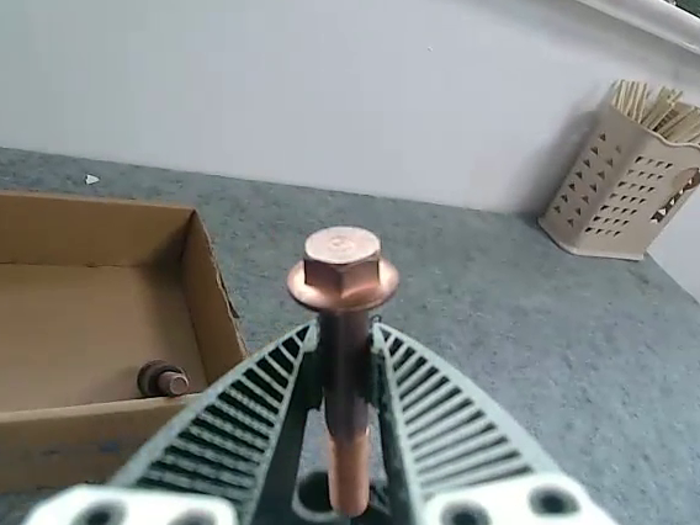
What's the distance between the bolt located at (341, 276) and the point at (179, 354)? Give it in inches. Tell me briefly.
~9.7 inches
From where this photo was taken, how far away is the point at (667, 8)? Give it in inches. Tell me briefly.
21.9 inches from the camera.
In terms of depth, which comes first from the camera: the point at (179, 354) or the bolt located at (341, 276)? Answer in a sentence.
The bolt located at (341, 276) is closest.
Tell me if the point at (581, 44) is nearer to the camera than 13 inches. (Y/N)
N.
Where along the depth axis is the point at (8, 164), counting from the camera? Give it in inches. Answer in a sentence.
That's 15.9 inches.
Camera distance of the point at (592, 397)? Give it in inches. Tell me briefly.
Roughly 17.3 inches from the viewpoint.
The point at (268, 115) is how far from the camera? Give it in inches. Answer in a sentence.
The camera is 18.9 inches from the point at (268, 115).
